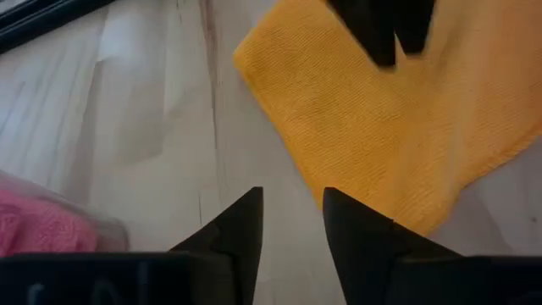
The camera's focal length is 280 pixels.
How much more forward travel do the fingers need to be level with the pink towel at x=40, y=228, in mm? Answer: 25 mm
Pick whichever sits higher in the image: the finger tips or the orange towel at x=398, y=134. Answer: the orange towel at x=398, y=134
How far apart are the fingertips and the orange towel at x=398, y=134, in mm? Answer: 87 mm
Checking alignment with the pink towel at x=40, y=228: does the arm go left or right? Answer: left
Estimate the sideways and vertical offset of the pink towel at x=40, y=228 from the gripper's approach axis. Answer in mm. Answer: left: 134 mm, down: 31 mm
